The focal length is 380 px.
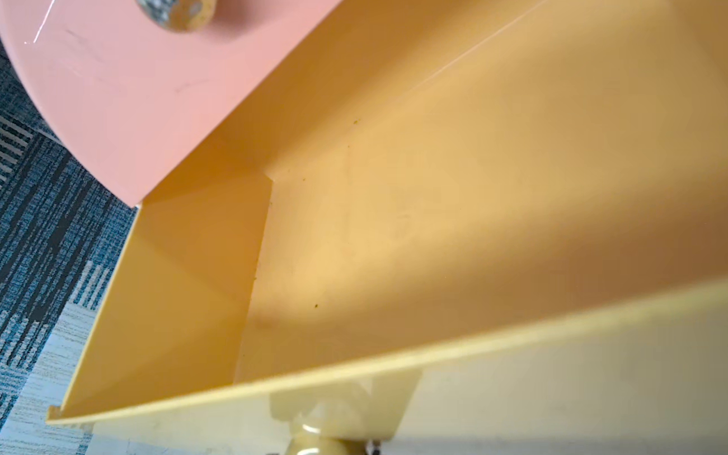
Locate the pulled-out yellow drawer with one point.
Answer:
(552, 330)

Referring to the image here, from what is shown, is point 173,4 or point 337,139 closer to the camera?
point 173,4

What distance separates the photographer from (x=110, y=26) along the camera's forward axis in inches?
4.37

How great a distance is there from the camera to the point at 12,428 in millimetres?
494

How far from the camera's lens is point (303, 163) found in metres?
0.220

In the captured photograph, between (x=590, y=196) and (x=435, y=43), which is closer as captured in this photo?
(x=590, y=196)

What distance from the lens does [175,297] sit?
0.175 m

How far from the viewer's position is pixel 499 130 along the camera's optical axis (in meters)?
0.148

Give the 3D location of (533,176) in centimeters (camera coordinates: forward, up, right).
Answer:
(13.5, 1.5, 5.6)

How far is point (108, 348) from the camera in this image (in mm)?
148

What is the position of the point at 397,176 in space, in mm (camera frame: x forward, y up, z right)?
(170, 20, 13)

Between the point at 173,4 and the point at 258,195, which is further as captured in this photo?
the point at 258,195

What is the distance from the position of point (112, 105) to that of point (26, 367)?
2.069 ft

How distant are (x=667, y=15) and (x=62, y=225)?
0.740 metres

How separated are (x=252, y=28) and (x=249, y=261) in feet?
0.414

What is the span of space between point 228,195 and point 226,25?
11.3 cm

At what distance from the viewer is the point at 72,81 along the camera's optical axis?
122mm

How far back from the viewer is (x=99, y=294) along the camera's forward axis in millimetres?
604
